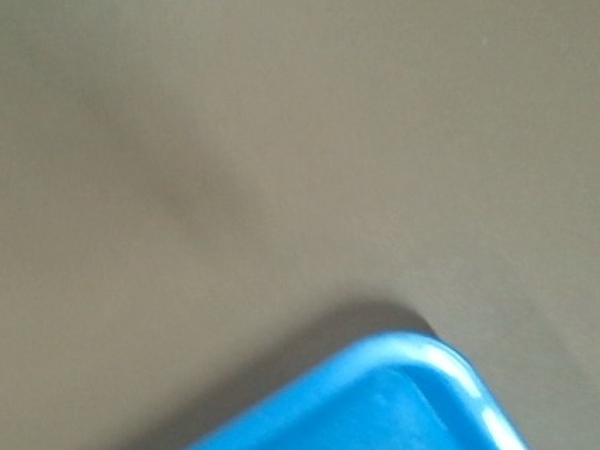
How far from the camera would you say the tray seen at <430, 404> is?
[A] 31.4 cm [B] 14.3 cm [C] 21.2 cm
A
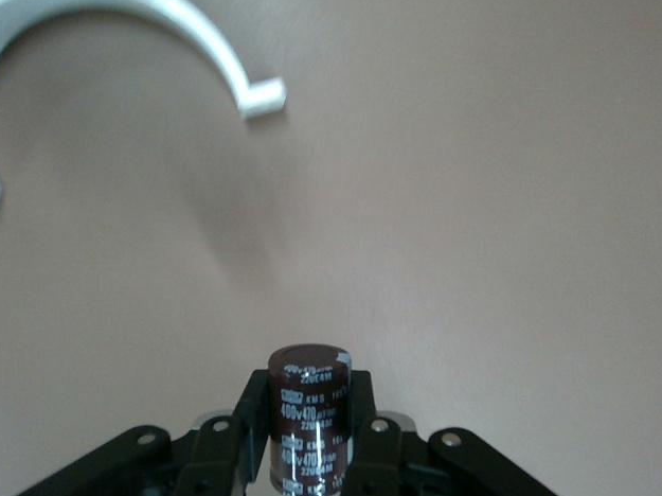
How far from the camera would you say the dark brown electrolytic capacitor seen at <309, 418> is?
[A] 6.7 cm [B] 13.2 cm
B
